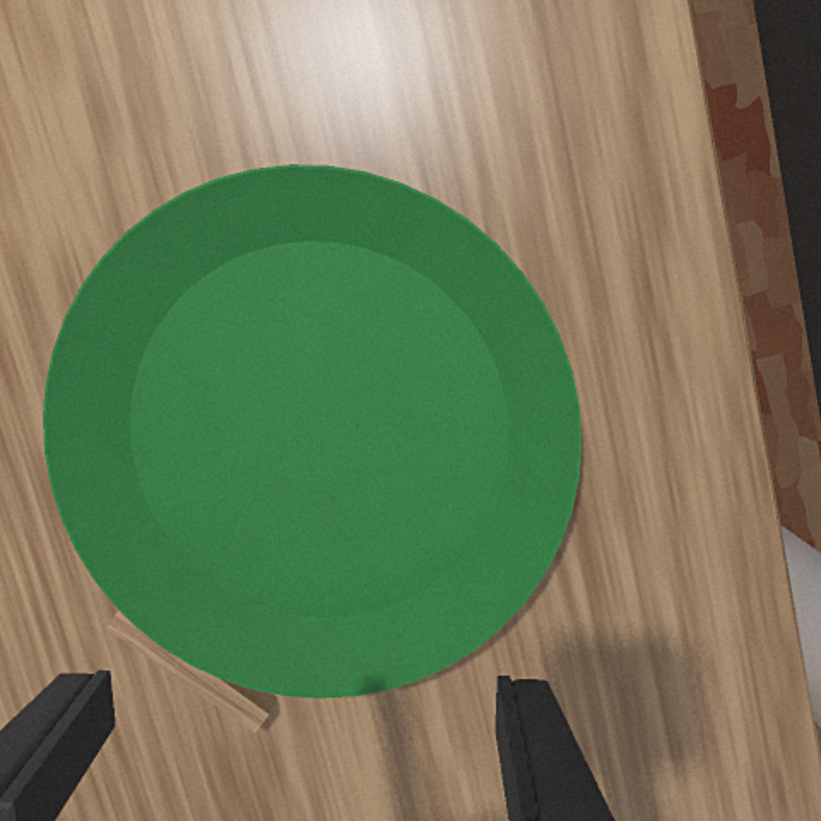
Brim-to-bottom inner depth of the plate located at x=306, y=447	22 mm
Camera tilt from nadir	10°
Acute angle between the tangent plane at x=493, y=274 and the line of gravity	50°
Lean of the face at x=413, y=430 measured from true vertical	90°
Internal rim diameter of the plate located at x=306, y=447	231 mm
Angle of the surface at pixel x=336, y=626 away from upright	53°
